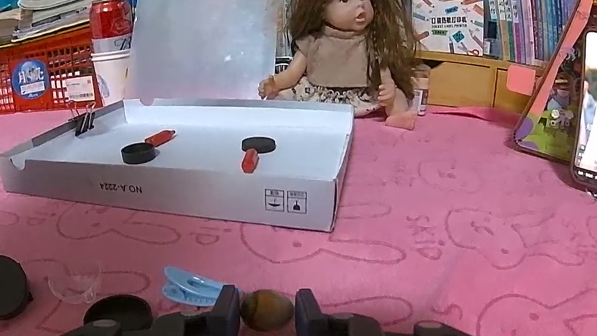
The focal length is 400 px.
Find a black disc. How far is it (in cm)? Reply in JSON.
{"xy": [263, 144], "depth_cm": 39.7}
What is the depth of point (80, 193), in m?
0.297
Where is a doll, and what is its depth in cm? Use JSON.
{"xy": [349, 28], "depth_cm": 49.0}
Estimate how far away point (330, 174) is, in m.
0.343
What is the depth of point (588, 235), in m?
0.240
